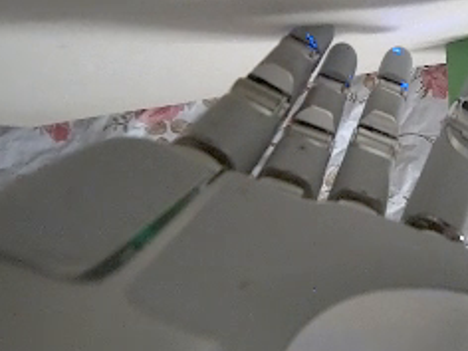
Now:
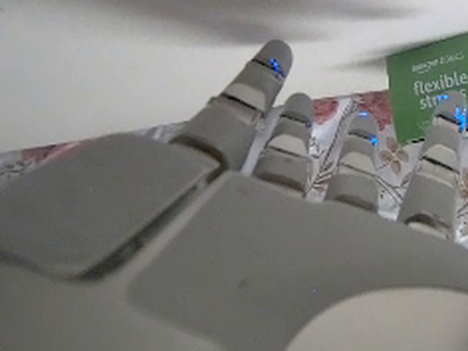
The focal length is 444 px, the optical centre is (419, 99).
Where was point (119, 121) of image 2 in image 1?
[195, 94]
